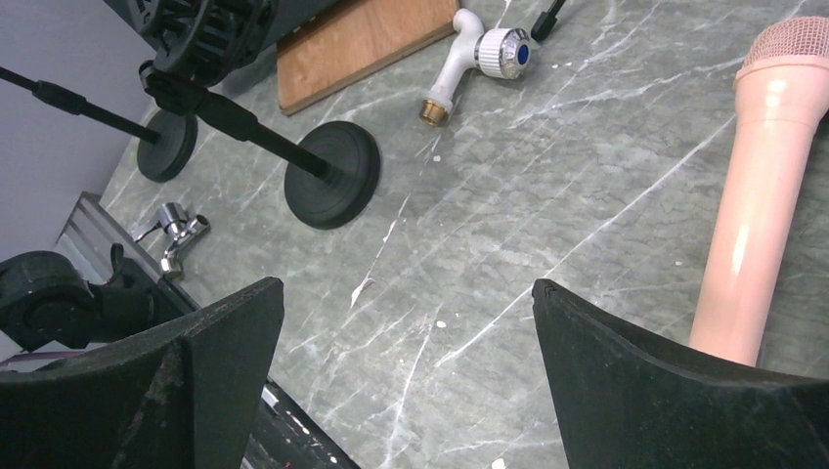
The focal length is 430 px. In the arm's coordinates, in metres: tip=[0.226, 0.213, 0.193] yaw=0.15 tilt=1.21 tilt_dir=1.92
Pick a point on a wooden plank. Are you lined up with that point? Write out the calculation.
Wooden plank: pixel (370, 31)
Going straight down, the gripper lands at: (534, 323)
Gap right in the image ≈ -0.138 m
Gap up in the image ≈ 0.296 m
Image right, in the arm's axes = (cos(yaw), sin(yaw)) = (cos(0.15), sin(0.15)) = (0.989, 0.149)
Image up, in the arm's axes = (-sin(yaw), cos(yaw)) = (-0.149, 0.989)
Move = gap right * image right + gap up * image up = -0.138 * (0.989, 0.149) + 0.296 * (-0.149, 0.989) = (-0.181, 0.272) m
Goal = tip + move = (0.226, 0.213) + (-0.181, 0.272) = (0.045, 0.485) m
Distance to move = sqrt((-0.181)^2 + 0.272^2) = 0.327 m
Lined up (within 0.02 m)? 0.327 >= 0.02, so no
